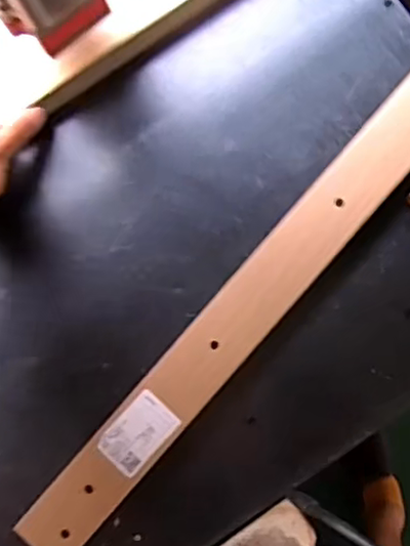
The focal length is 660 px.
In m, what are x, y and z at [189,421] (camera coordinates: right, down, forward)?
(-0.012, 0.118, 0.515)

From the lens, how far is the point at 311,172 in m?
0.55

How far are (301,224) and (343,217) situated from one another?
0.04 m

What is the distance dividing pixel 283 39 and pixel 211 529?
41.6cm

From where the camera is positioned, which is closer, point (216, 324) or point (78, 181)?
point (216, 324)

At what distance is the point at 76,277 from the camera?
564 millimetres

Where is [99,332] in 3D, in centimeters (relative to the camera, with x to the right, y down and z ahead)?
(-8.7, 5.0, 54.9)

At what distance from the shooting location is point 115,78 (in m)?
0.59

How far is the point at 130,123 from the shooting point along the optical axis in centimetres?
58.5

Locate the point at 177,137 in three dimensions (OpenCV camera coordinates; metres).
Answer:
(-0.023, -0.116, 0.575)

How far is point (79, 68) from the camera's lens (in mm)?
576

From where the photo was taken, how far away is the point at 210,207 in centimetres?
55.9

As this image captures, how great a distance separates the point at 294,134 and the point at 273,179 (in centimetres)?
4.4

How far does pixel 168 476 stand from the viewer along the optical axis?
20.49 inches

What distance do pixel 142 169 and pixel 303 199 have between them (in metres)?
0.14

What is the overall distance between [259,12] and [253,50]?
0.03 meters

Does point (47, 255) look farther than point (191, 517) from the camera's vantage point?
Yes

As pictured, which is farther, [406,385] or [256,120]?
[256,120]

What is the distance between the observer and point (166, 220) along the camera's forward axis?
56.3 cm

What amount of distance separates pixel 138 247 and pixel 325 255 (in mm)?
158

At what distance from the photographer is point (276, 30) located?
577 mm
